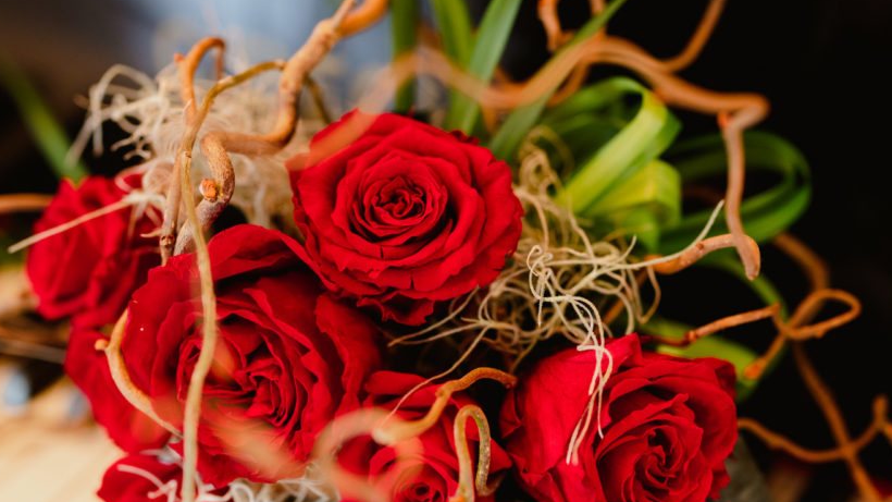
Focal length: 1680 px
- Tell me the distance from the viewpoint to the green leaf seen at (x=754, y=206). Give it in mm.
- It's 483 mm away.
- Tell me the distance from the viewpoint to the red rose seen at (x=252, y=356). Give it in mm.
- It's 423 mm away.
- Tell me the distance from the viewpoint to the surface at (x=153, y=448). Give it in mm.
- It's 470 mm away.
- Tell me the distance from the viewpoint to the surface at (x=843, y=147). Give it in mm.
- It's 532 mm away.
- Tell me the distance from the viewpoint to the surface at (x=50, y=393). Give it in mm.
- It's 617 mm away.
